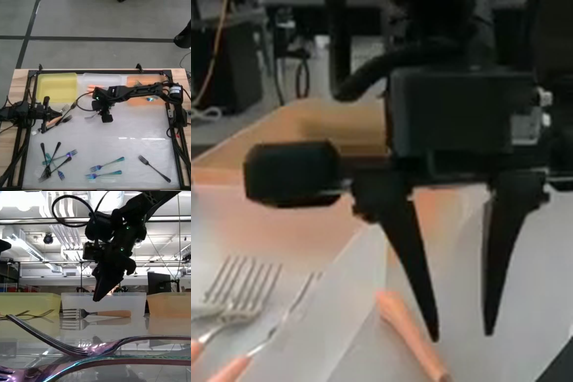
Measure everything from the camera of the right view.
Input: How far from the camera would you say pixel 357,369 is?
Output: 39.2 cm
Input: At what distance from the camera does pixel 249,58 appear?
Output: 454.4 cm
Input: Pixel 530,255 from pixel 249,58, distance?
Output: 422.7 cm
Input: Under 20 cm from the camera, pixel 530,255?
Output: no
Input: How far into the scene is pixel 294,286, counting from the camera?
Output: 49.3 cm
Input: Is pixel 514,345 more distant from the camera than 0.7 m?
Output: no
